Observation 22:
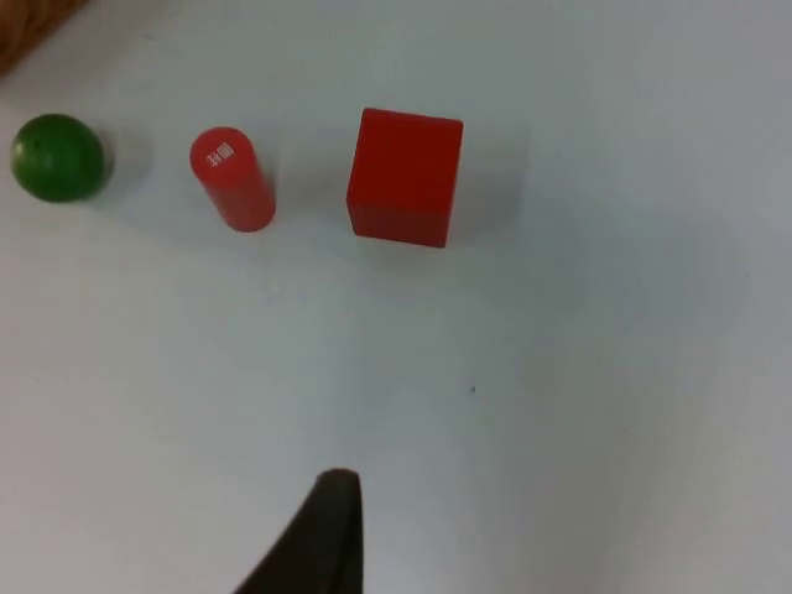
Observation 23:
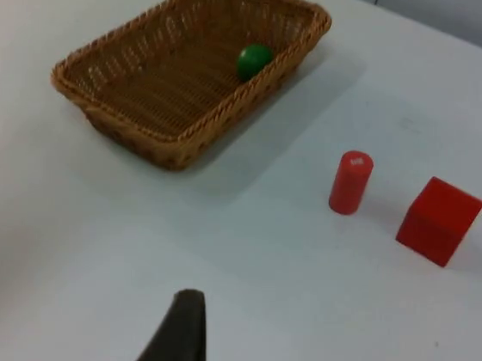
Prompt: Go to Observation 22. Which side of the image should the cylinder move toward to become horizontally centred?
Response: Right

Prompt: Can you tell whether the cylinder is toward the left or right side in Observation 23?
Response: Right

